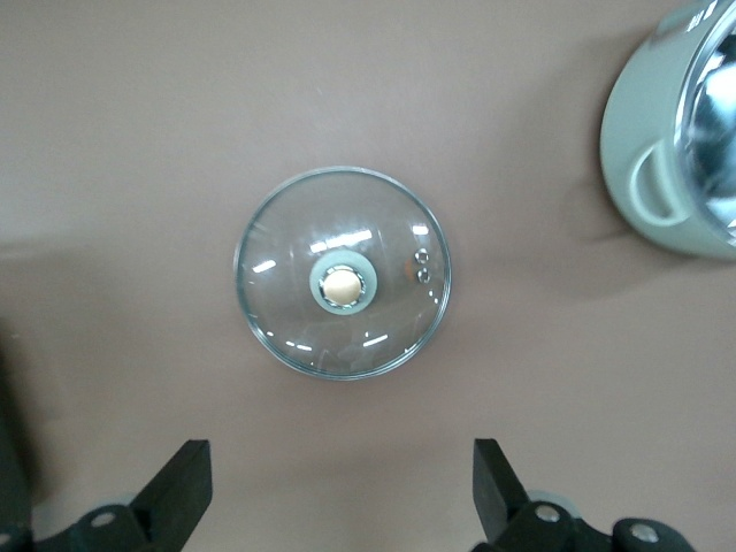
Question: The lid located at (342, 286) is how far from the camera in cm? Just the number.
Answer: 45.7

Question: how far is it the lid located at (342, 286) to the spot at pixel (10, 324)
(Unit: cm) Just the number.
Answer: 38.6

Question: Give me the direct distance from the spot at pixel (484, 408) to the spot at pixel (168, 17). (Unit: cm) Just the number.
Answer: 54.9

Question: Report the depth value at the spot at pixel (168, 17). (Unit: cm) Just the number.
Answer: 44.8

